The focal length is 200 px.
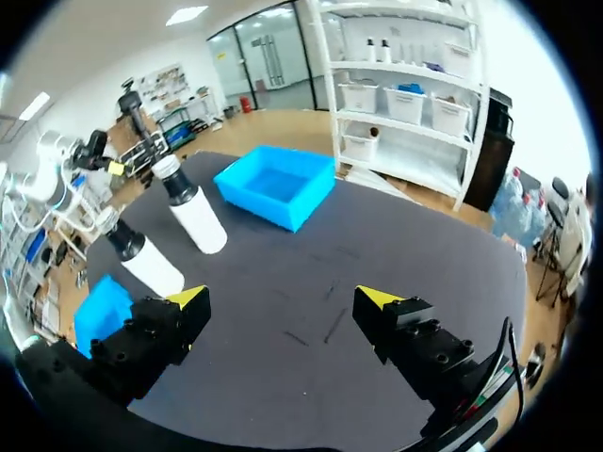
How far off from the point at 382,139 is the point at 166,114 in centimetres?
419.4

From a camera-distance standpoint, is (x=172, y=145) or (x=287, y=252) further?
(x=172, y=145)

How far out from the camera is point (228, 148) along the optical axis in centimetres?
271.1

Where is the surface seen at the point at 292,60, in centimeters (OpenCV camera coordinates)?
(3.6, -295.4, 280.9)

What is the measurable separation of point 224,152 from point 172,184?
8.746 ft

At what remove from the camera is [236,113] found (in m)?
4.174

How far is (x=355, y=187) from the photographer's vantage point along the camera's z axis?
426 mm

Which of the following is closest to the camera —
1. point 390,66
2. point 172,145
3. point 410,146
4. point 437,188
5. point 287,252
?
point 287,252

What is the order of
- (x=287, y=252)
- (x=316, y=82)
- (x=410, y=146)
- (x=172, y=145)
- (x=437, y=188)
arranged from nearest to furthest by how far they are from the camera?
1. (x=287, y=252)
2. (x=437, y=188)
3. (x=410, y=146)
4. (x=316, y=82)
5. (x=172, y=145)

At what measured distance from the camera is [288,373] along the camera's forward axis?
0.204 meters

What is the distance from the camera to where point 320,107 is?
3.243 m

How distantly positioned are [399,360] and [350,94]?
1539 millimetres

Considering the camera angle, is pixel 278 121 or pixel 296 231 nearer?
pixel 296 231

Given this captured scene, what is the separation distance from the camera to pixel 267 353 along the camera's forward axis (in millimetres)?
228

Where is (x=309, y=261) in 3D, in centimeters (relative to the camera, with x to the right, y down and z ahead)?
(3.1, 6.8, 32.5)

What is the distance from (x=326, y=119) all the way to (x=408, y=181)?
199.1 centimetres

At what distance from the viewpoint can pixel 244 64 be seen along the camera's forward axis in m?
3.275

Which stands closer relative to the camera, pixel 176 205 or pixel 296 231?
pixel 176 205

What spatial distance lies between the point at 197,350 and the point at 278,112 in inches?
160.08

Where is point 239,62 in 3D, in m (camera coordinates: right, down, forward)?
(-1.123, -3.497, 3.276)

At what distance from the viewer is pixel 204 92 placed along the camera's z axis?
366.9 cm

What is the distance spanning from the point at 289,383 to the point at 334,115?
62.45 inches

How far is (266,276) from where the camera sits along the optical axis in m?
0.319
